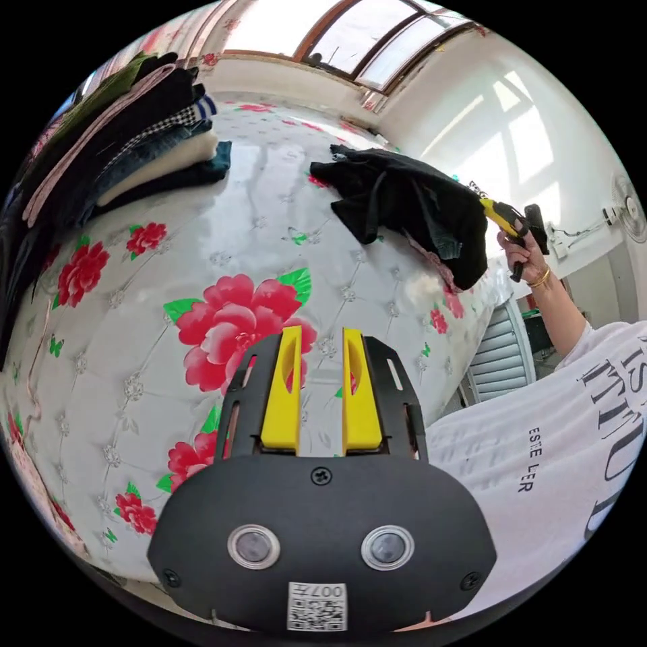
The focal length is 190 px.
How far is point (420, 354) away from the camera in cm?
45.1

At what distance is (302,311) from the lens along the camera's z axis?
0.34m

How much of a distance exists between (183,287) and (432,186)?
2.404 feet

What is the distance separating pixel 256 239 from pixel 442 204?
1.965 ft

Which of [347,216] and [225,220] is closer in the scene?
[225,220]

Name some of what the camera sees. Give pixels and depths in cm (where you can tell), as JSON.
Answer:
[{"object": "white T-shirt", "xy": [559, 445]}, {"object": "hoodie", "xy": [411, 202], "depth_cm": 54.9}, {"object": "flowered bed cover", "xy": [222, 330], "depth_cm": 27.5}]

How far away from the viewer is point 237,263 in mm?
320

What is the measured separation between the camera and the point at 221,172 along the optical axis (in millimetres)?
331

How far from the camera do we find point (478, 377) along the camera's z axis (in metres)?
1.69

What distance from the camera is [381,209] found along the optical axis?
0.51 metres

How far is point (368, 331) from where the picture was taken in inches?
15.57

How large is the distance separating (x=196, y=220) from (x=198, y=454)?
1.438ft

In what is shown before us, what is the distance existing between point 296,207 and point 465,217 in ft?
1.82

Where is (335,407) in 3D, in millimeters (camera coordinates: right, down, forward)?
(15, 136, 313)

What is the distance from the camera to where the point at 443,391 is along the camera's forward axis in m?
0.45

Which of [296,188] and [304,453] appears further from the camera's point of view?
[296,188]

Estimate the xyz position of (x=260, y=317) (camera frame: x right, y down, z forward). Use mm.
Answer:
(-112, -19, 308)

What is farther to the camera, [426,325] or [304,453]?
[426,325]
